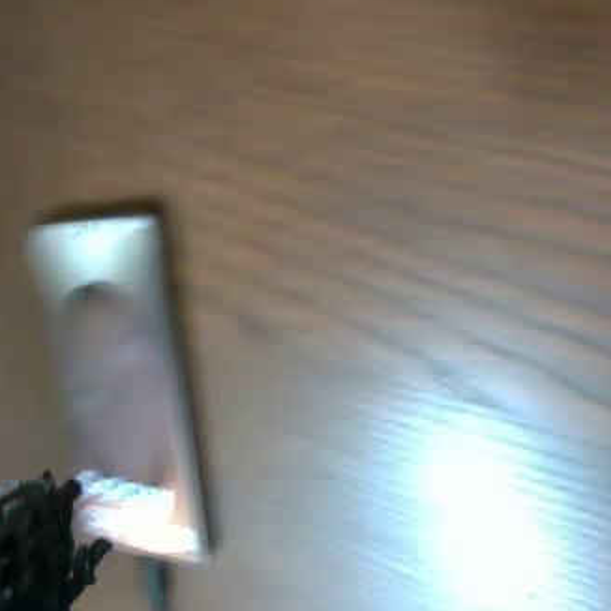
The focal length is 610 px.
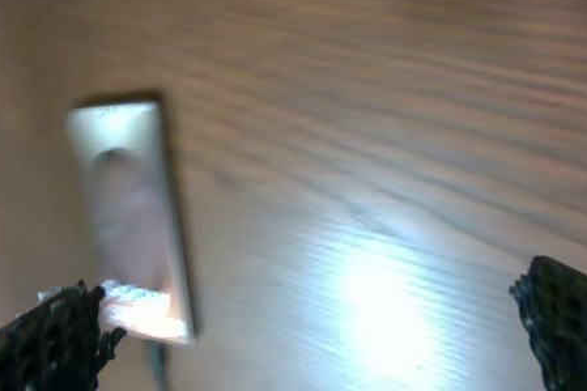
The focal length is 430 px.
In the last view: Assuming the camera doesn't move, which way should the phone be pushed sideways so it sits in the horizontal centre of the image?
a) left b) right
b
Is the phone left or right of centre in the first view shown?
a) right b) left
b
